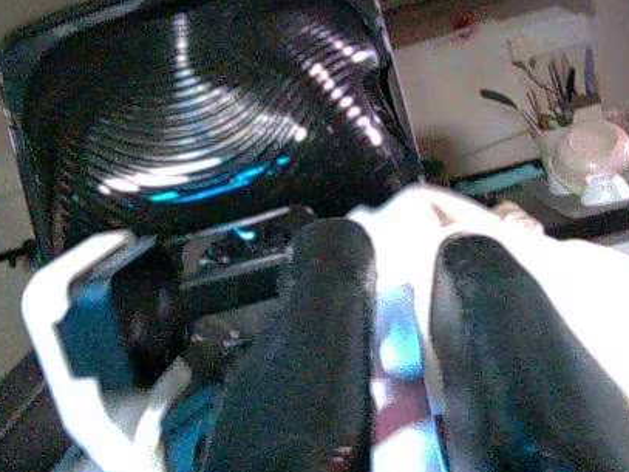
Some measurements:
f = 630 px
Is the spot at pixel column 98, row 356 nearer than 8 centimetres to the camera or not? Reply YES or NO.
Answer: NO
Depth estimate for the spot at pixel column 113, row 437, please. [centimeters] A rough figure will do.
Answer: 18 centimetres
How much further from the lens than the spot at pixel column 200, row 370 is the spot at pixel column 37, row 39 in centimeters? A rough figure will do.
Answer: 56 centimetres
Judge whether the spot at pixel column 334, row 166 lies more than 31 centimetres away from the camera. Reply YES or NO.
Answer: YES
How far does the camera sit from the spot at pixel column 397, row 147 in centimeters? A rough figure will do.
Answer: 72 centimetres
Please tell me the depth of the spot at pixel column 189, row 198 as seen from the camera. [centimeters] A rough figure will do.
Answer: 75 centimetres
